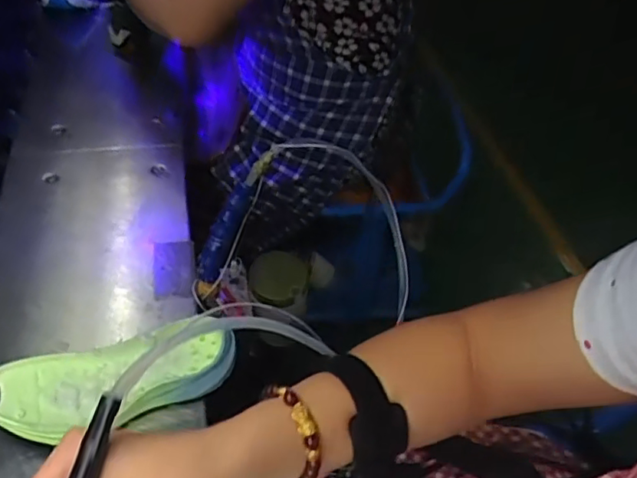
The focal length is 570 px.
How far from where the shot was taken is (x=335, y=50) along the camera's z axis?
0.878 meters

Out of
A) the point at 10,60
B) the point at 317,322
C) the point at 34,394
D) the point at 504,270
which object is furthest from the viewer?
the point at 504,270

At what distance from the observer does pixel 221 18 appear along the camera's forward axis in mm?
926

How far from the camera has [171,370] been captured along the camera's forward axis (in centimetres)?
58.3

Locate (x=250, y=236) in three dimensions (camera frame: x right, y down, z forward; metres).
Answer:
(-0.149, -0.006, 1.242)

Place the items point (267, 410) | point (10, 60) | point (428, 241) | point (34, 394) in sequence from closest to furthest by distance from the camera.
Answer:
point (267, 410) < point (34, 394) < point (10, 60) < point (428, 241)

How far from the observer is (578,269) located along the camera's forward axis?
184.9cm

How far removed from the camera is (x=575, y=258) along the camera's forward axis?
1834mm

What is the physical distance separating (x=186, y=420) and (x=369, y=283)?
89.3 centimetres

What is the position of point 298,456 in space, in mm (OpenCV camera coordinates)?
(-11, 115, 305)

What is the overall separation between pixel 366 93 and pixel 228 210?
42.3 centimetres

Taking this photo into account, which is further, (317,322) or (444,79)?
(317,322)

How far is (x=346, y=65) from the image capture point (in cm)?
89.5

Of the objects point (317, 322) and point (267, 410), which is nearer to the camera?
point (267, 410)

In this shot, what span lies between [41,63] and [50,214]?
0.457 metres

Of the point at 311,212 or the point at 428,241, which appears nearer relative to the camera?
the point at 311,212

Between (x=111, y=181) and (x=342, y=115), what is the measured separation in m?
0.379

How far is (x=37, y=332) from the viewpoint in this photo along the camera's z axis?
23.93 inches

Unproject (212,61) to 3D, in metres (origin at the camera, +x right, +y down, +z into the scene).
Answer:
(-0.204, -0.341, 1.090)

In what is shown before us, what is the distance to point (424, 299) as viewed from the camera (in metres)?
1.632

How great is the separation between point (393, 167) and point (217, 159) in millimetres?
337

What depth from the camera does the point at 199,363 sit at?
1.915 ft

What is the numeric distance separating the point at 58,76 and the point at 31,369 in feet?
2.074
